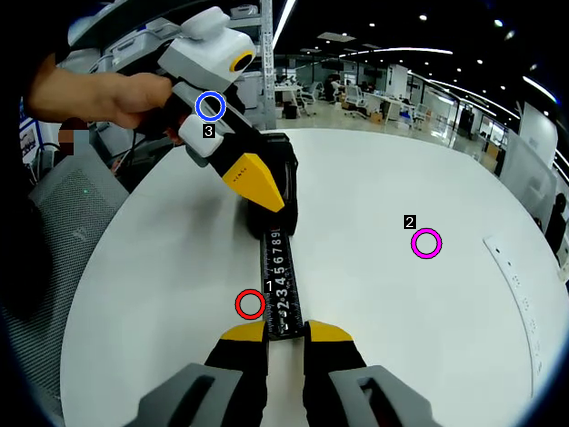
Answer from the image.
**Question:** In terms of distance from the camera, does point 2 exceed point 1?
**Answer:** Yes.

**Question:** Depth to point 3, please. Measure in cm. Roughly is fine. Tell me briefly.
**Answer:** Somewhere near 14 centimetres.

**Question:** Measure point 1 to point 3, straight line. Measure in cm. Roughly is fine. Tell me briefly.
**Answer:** About 17 centimetres, straight-line.

